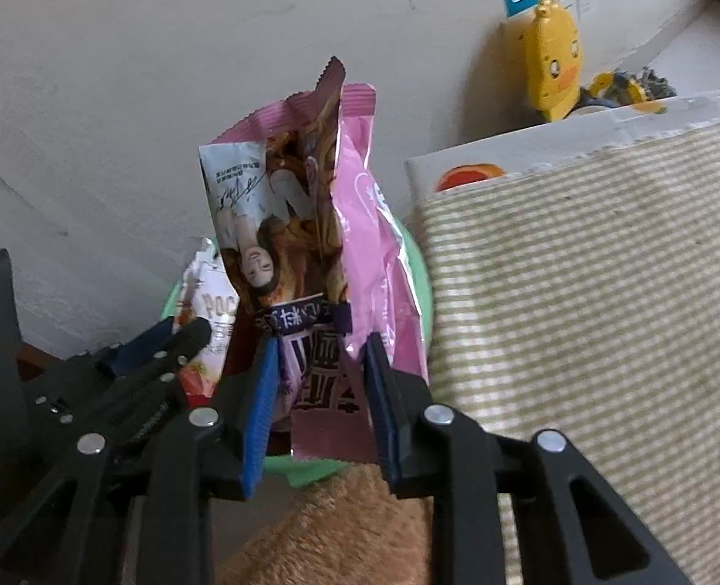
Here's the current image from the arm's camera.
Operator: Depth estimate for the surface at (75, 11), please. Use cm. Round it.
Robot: Roughly 22 cm.
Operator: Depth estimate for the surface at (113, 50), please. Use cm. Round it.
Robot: Roughly 28 cm.
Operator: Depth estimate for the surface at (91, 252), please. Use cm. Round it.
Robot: Roughly 45 cm.
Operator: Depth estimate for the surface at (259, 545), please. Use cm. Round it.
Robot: Roughly 21 cm.
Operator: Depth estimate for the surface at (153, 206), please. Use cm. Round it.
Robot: Roughly 45 cm.
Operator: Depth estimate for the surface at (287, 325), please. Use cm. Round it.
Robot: Roughly 11 cm.
